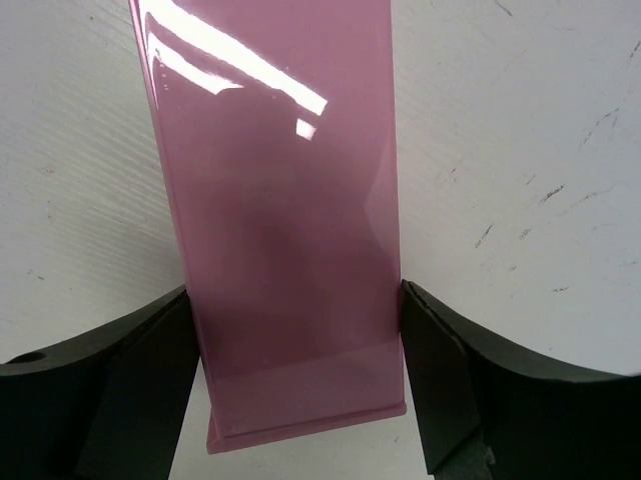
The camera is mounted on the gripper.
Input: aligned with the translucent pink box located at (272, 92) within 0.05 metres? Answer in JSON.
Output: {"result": false}
